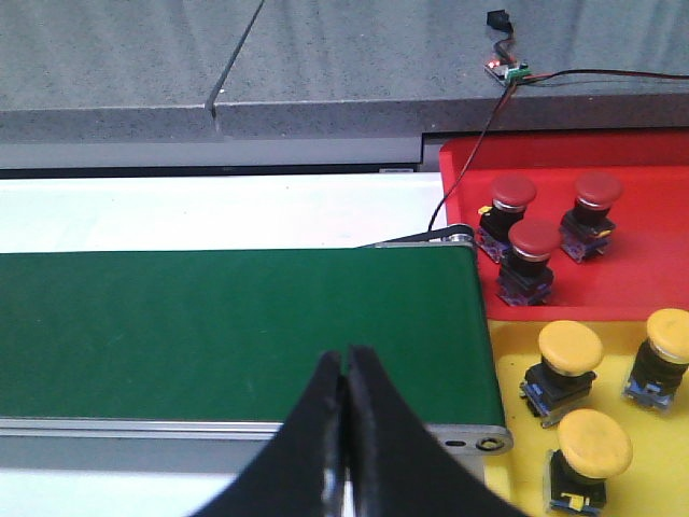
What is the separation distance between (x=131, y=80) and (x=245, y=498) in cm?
62.3

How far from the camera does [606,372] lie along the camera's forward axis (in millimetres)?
395

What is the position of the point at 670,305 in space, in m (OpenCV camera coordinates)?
(0.263, 0.048, 0.435)

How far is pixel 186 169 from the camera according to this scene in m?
0.628

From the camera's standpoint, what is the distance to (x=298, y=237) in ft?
1.752

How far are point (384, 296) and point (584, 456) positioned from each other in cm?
15.8

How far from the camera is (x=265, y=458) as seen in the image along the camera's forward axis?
0.075 m

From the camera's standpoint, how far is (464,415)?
1.017ft

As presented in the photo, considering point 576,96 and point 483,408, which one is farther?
point 576,96

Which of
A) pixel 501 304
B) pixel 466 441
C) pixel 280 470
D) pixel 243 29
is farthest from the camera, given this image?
pixel 243 29

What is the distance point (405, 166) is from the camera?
609mm

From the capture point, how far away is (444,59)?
585mm

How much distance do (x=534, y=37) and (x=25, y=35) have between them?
0.666m

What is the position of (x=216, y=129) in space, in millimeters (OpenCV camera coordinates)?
(-141, -126, 567)

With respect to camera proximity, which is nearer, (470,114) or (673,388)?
(673,388)

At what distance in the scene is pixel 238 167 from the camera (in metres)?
0.622

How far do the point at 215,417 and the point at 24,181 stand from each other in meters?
0.480

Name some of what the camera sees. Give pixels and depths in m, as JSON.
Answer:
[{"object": "small circuit board", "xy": [506, 69], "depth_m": 0.531}]
